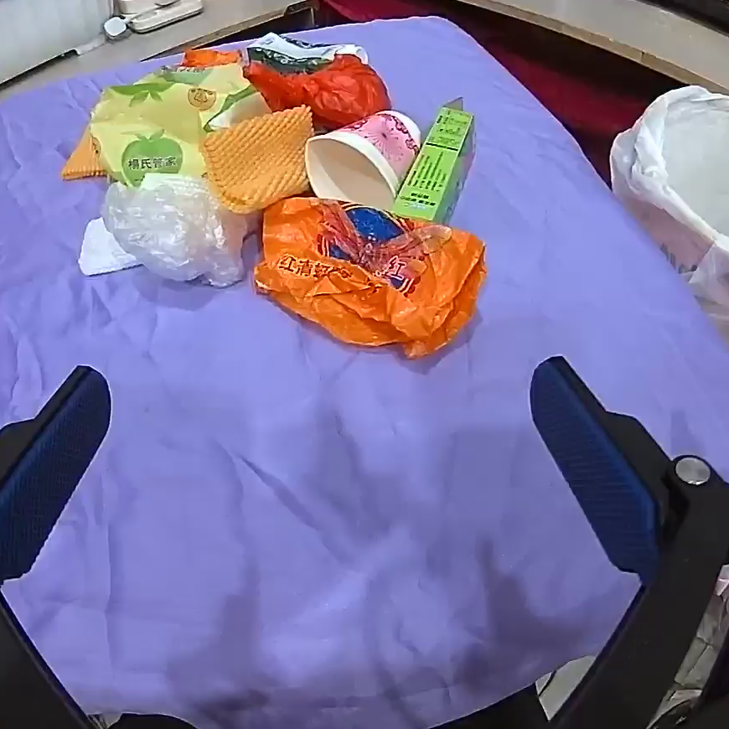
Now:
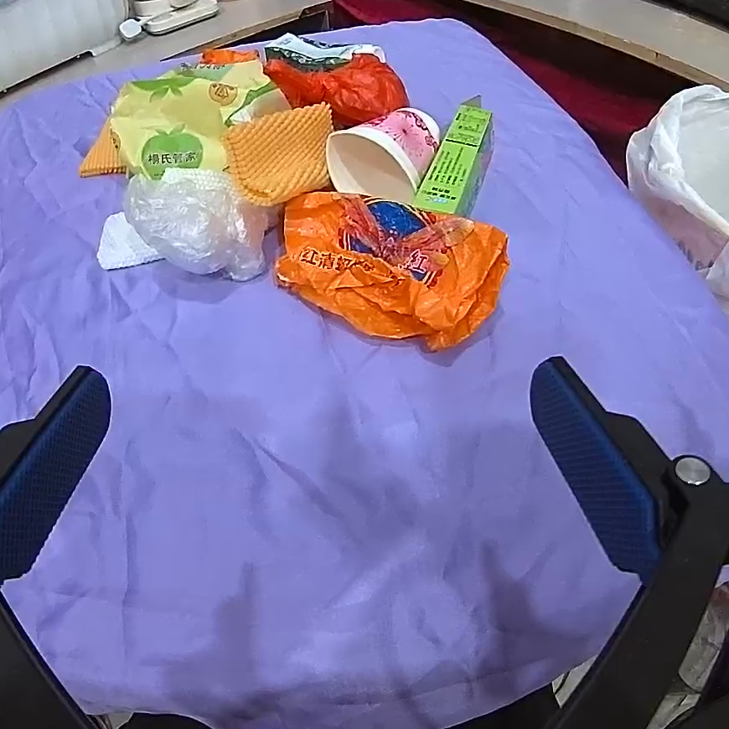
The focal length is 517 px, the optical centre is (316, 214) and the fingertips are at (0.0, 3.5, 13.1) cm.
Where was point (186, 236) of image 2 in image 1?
[163, 244]
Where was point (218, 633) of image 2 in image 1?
[206, 636]
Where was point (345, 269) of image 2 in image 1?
[323, 276]
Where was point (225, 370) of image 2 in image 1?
[206, 378]
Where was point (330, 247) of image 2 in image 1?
[308, 254]
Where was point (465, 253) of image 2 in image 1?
[442, 261]
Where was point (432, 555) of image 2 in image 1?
[411, 563]
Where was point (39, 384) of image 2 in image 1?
[22, 392]
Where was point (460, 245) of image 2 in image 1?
[437, 253]
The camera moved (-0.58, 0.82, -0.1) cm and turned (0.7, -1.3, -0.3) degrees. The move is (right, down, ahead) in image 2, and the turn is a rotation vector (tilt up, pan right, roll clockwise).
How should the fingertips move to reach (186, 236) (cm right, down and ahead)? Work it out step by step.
Same point in image 1: (163, 244)
Lens distortion: too large to triangulate
Depth ~ 29.9 cm
Right of the camera ~ -7.7 cm
Down from the camera ~ 1.3 cm
From the fingertips = (right, down, depth) - fingertips = (-7.7, 1.3, 29.9) - (0.0, 3.5, 13.1) = (-7.7, -2.2, 16.8) cm
Between the fingers? no
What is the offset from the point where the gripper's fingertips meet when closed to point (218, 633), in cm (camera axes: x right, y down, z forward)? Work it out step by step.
Same point in image 1: (206, 636)
Lens distortion: too large to triangulate
Depth ~ 17.2 cm
Right of the camera ~ -4.4 cm
Down from the camera ~ 18.8 cm
From the fingertips = (right, down, depth) - fingertips = (-4.4, 18.8, 17.2) - (0.0, 3.5, 13.1) = (-4.4, 15.3, 4.1) cm
Between the fingers? no
